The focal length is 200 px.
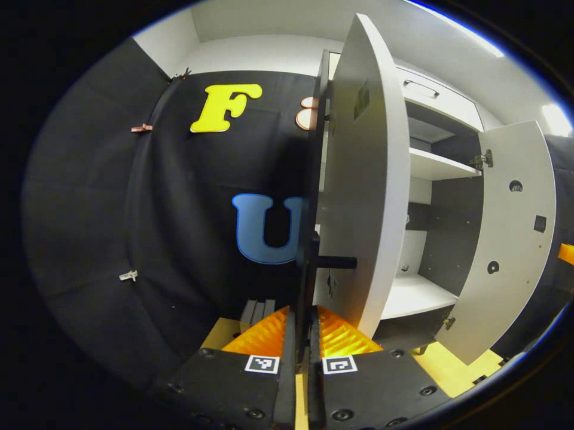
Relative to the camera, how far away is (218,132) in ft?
2.150

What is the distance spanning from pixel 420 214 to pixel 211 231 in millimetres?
791

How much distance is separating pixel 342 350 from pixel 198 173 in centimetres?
74.4

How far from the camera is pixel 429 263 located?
558 millimetres

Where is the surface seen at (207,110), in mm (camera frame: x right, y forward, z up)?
(-343, 643, 499)

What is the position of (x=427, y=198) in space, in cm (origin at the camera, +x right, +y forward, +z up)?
(53.5, 58.6, 7.5)

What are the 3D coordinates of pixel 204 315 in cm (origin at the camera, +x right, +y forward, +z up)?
(-39.1, 71.1, -52.0)

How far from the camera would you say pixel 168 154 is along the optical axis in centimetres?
64.2

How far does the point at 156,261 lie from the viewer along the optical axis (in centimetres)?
66.8

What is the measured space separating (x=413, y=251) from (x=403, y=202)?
682 mm

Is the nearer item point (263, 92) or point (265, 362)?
point (265, 362)

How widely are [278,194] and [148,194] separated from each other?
0.548 meters

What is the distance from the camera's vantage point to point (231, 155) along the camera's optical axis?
26.27 inches

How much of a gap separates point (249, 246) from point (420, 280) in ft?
2.204

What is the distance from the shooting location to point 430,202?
0.588 m

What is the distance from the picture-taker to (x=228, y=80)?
63.3cm

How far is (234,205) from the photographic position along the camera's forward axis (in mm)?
683

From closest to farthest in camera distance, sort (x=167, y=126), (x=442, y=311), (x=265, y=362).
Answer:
(x=265, y=362)
(x=442, y=311)
(x=167, y=126)

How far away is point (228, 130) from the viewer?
657 millimetres

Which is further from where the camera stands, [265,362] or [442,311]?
[442,311]

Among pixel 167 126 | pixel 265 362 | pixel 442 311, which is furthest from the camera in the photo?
pixel 167 126

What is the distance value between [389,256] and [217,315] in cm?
87.2

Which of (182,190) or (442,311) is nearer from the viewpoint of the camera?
(442,311)
